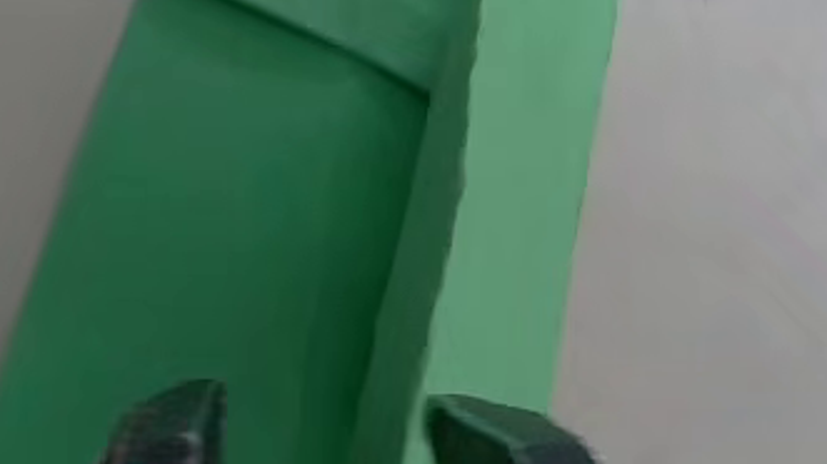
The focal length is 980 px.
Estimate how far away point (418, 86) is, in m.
0.139
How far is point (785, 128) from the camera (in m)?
0.177
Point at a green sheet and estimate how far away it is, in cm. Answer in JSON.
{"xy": [326, 193], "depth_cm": 13.0}
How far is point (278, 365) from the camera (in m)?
0.121
